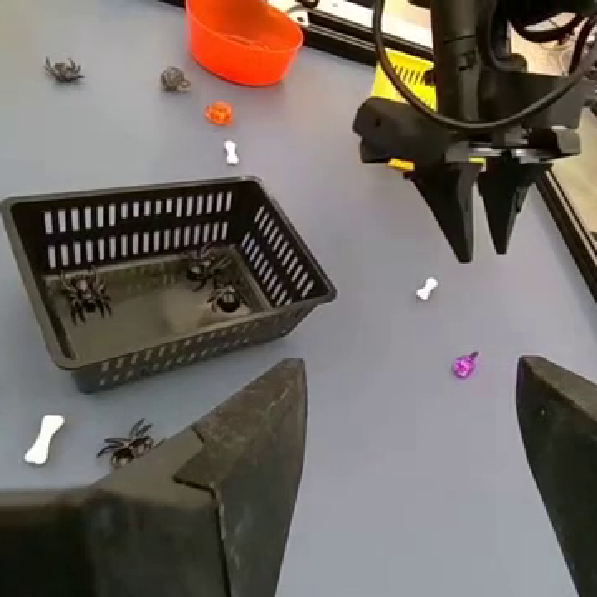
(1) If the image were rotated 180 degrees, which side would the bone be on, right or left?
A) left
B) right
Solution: A)
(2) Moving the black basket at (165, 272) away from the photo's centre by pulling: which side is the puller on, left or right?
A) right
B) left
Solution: B)
